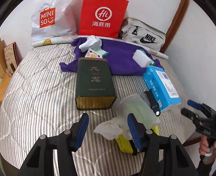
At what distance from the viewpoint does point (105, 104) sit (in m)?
0.190

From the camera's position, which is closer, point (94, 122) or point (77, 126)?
point (77, 126)

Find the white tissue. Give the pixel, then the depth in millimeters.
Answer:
(108, 129), 151 millimeters

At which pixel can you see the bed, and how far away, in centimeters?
[38, 93], 18.6 centimeters

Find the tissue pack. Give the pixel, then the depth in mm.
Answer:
(136, 112), 178 mm

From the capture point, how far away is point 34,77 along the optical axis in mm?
211

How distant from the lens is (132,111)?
0.592 feet

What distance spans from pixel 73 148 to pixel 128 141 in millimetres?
128

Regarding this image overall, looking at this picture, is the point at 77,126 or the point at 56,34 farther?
the point at 56,34

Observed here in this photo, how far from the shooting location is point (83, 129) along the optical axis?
0.091 meters

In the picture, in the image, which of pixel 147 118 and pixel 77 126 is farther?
pixel 147 118

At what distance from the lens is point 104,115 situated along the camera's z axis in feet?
0.661

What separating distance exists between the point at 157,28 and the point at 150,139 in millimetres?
658

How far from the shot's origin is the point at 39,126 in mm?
141

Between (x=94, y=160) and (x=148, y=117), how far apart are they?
0.148 metres

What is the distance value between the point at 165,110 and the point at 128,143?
17.7 cm

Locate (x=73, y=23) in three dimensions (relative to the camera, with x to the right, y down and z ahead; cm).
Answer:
(-17.9, -34.1, 34.6)

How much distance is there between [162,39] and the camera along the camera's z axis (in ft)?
1.562

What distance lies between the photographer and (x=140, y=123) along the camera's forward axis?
0.087 m

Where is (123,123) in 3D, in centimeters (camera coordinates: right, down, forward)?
(3.0, 7.2, 16.6)
